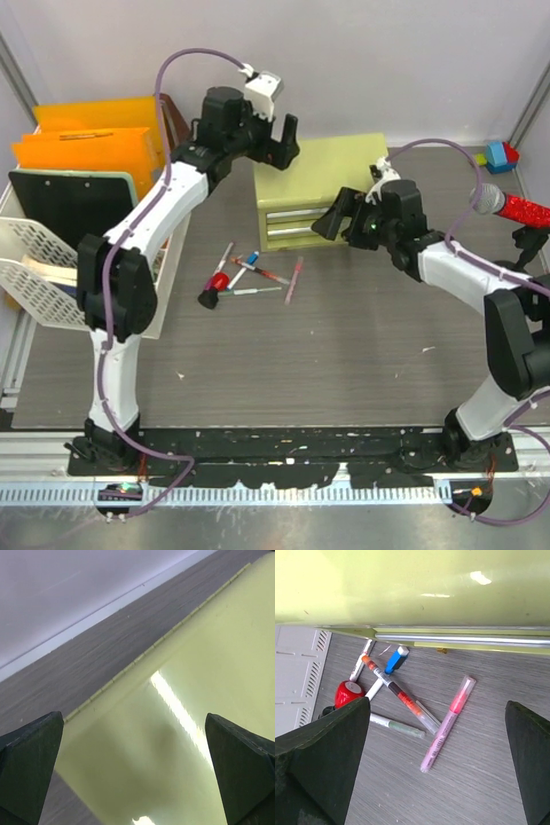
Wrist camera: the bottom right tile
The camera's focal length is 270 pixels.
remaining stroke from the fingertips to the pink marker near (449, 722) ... 6 centimeters
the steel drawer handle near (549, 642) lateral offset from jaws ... 7 centimeters to the right
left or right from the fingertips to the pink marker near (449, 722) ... Right
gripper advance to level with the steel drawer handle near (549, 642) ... 4 centimeters
